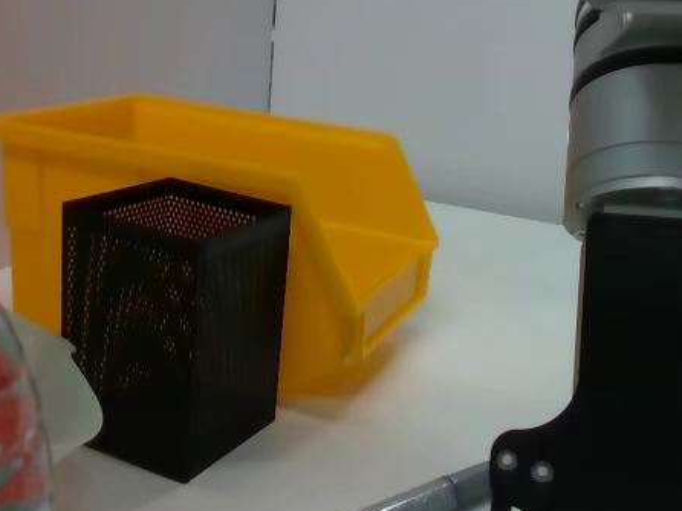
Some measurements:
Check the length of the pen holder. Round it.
0.14 m
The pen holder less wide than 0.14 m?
Yep
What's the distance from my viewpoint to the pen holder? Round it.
0.37 m
